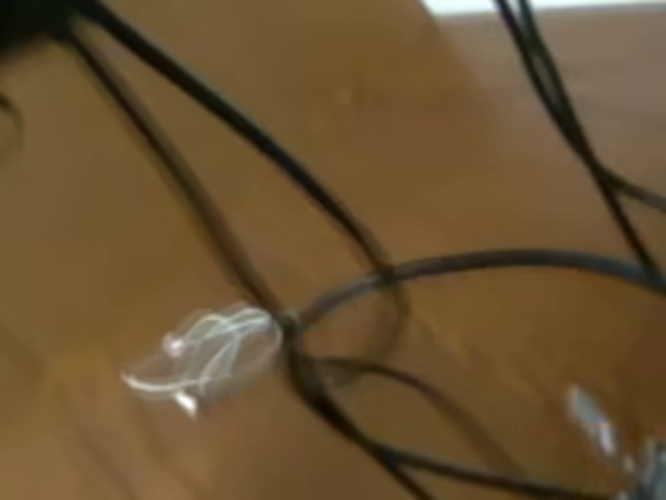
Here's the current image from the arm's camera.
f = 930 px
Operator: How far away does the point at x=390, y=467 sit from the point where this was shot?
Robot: It's 0.574 m away.
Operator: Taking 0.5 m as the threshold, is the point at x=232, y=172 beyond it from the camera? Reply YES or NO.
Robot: YES
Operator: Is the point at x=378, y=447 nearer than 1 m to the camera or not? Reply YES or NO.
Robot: YES
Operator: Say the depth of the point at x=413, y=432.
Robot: Looks like 0.583 m.
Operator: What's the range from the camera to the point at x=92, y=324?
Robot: 1.025 m from the camera.
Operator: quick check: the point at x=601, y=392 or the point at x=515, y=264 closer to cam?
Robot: The nearer one is the point at x=601, y=392.
